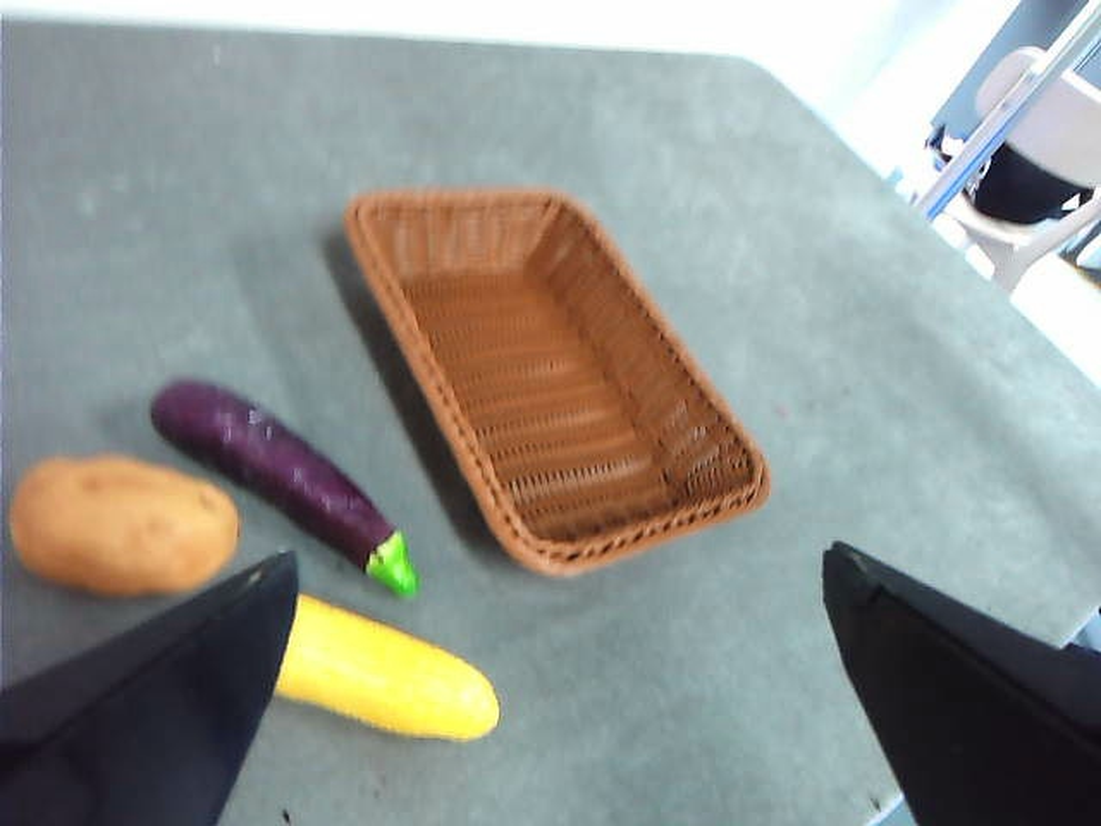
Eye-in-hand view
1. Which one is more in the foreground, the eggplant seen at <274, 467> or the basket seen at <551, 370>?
eggplant
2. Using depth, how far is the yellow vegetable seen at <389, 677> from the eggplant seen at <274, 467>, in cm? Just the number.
12.5
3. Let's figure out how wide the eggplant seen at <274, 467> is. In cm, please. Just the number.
3.6
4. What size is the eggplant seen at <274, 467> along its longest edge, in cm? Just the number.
15.3
